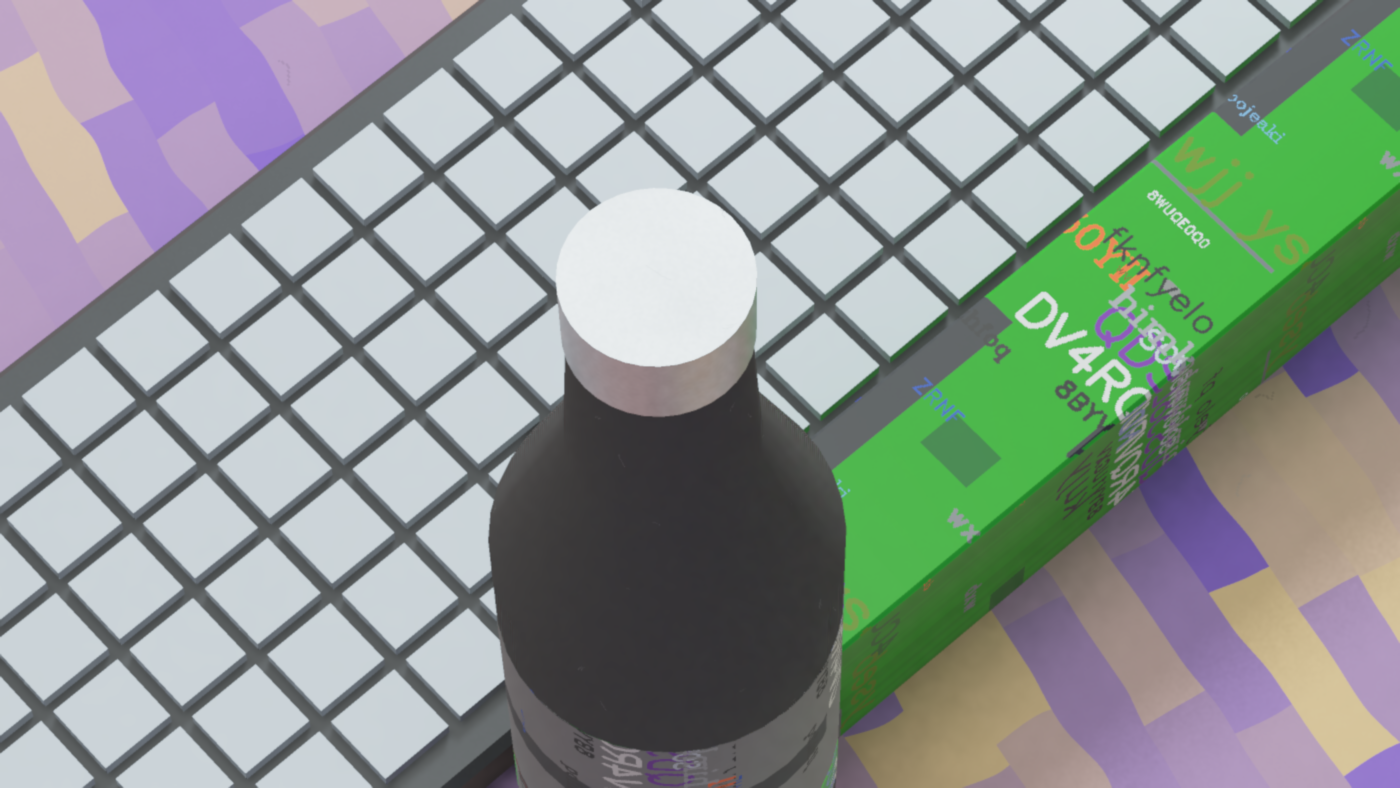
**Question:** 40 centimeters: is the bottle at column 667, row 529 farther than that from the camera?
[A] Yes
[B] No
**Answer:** A

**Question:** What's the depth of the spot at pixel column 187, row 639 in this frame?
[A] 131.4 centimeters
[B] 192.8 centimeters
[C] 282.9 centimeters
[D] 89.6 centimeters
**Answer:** D

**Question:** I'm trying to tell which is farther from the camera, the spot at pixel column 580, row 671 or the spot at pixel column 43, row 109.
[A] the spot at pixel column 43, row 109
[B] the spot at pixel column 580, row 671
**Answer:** A

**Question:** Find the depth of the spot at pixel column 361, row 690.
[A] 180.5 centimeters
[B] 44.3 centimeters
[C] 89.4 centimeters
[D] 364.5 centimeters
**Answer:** C

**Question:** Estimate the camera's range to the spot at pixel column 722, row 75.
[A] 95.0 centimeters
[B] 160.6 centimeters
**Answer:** A

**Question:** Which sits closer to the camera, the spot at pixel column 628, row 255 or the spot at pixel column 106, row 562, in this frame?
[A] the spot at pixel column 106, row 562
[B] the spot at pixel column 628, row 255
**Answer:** B

